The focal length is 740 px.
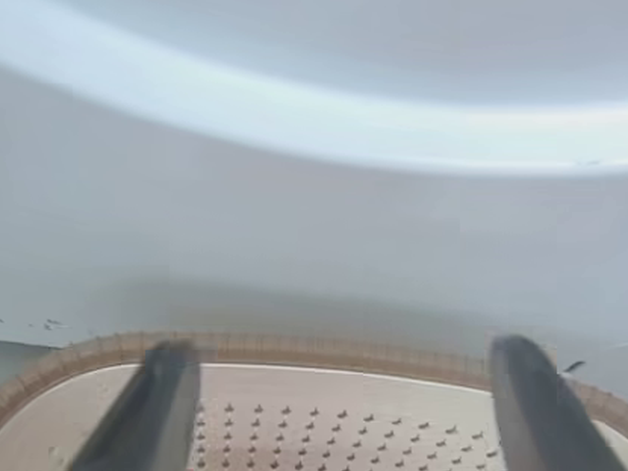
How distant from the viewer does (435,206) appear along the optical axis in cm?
26.0

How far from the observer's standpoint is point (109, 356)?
0.949 feet

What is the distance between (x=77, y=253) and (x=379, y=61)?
155 millimetres

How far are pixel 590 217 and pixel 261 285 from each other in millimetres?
138

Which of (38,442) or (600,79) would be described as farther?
(38,442)

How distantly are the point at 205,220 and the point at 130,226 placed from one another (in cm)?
3.1

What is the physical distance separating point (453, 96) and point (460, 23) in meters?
0.026

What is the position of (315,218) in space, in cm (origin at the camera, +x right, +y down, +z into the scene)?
(0.1, -0.5, 27.4)

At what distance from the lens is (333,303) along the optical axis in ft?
1.075

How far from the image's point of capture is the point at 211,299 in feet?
1.099

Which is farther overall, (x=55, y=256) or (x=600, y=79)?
(x=55, y=256)

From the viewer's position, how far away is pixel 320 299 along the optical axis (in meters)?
0.324

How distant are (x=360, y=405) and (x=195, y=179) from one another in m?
0.121

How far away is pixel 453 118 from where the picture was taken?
24.4cm

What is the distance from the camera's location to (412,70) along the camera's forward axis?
0.234 metres

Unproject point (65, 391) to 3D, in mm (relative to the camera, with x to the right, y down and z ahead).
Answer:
(-96, 61, 290)

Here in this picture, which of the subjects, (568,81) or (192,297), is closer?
(568,81)

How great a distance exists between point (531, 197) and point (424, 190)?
1.41 inches

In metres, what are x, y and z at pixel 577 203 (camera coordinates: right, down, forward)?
(0.088, -0.010, 0.248)

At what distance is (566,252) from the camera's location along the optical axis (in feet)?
0.894

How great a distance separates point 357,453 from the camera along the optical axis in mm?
346
